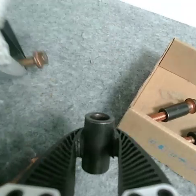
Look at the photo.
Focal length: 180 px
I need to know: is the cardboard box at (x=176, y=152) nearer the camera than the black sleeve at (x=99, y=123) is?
no
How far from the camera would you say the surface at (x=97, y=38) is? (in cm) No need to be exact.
30cm or so.
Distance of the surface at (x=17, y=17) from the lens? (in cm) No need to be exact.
Depth: 29cm.
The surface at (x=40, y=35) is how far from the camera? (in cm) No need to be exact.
About 28cm.
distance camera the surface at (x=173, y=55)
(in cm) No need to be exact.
Approximately 26cm.
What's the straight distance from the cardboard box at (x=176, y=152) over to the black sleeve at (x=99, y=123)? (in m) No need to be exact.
I get 0.10m.
